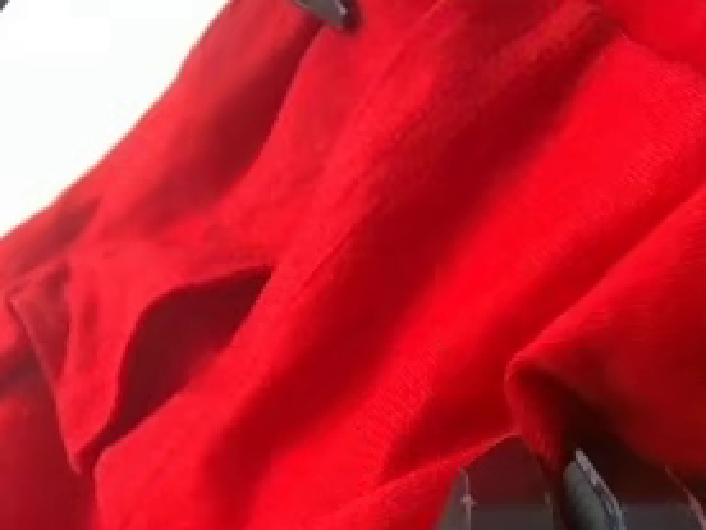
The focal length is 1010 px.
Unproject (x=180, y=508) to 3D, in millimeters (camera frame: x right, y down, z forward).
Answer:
(-25, 36, 148)

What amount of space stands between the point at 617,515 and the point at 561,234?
4.5 centimetres

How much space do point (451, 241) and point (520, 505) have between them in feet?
0.196

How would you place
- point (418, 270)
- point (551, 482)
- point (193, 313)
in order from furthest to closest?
point (193, 313) → point (418, 270) → point (551, 482)

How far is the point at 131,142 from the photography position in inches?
9.37

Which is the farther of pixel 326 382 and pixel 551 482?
pixel 326 382

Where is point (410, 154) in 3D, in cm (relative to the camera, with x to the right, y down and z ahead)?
(0.7, -1.4, 13.0)

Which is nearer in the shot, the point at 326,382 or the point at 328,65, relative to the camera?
the point at 326,382

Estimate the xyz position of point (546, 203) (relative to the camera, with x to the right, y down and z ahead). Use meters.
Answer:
(0.023, -0.007, 0.120)

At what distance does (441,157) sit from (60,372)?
10.0 cm

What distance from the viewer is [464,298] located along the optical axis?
0.396 ft

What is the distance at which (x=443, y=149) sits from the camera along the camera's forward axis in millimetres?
130

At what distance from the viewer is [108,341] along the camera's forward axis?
188 mm

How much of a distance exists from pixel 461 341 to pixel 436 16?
0.053 metres

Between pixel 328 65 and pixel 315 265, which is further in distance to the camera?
pixel 328 65

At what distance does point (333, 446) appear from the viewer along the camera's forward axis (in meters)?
0.128

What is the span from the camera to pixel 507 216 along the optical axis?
4.87 inches

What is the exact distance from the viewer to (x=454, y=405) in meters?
0.110

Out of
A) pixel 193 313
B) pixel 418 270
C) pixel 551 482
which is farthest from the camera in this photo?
pixel 193 313

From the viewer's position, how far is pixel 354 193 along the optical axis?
131 millimetres

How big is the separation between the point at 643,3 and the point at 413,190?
0.051 meters

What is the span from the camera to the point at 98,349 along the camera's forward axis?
19.0 cm
